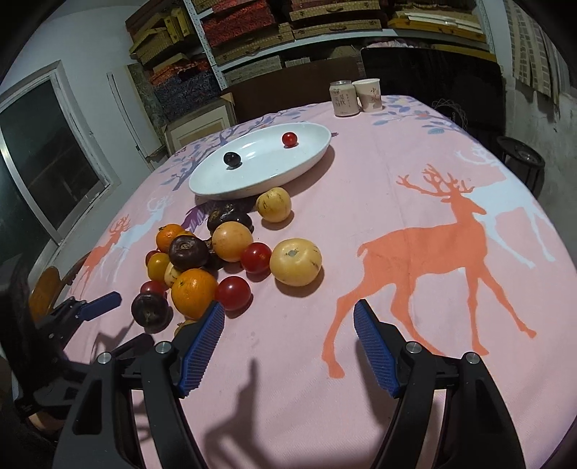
Operator: How far away does the spot at pixel column 200, row 289 sit from the point where this was shot? Roughly is fine. Tell me briefly.
Robot: 7 in.
Operator: Which object has the greater depth, the spot at pixel column 141, row 200 or the spot at pixel column 445, row 174? Answer in a sentence.
Robot: The farther one is the spot at pixel column 141, row 200.
Operator: The spot at pixel column 439, row 319 and the spot at pixel column 279, row 261: how much farther off is the second one? Roughly is fine. Tell me briefly.
Robot: 2 in behind.
